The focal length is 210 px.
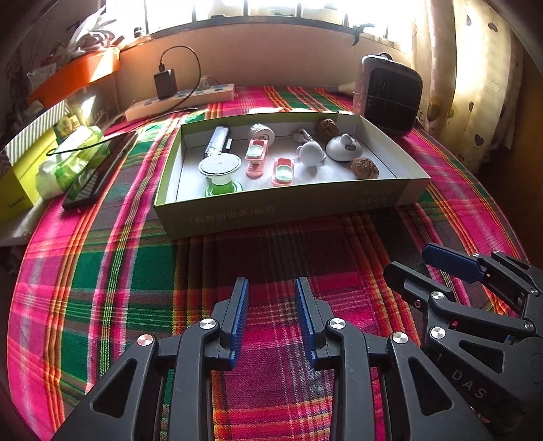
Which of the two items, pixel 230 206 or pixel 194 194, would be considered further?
pixel 194 194

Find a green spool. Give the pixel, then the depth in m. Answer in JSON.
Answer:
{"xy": [221, 176], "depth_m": 0.147}

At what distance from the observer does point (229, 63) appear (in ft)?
1.370

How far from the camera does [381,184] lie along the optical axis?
14.8cm

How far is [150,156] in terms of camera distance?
0.228m

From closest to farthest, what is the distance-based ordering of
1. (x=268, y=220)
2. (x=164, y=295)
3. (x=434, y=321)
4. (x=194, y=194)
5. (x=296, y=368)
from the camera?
(x=434, y=321) → (x=296, y=368) → (x=164, y=295) → (x=268, y=220) → (x=194, y=194)

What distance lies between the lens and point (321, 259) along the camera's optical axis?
0.143 m

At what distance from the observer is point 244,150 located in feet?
0.740

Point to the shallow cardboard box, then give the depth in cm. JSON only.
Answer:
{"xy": [272, 206], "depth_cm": 14.3}

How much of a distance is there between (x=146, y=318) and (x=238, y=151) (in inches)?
7.54

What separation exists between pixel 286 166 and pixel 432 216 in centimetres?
16.3

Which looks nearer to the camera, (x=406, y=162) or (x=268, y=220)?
(x=268, y=220)

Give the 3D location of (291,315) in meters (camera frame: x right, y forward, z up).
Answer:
(0.012, 0.118, -0.051)

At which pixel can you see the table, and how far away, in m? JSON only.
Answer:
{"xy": [102, 271], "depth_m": 0.128}

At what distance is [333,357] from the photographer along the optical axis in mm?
64

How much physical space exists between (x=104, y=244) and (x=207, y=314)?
0.393 feet

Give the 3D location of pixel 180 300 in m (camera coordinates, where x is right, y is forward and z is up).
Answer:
(-0.059, 0.121, -0.045)

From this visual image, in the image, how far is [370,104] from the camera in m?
0.253

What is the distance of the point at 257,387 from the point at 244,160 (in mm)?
202

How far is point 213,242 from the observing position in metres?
0.149
